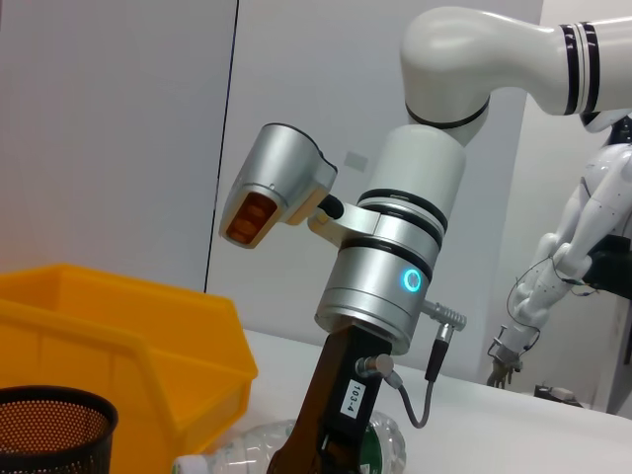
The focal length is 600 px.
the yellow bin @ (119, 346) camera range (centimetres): 42
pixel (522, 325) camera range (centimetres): 196
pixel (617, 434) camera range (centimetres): 66
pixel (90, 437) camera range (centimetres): 35
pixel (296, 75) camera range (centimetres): 83
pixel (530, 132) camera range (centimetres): 228
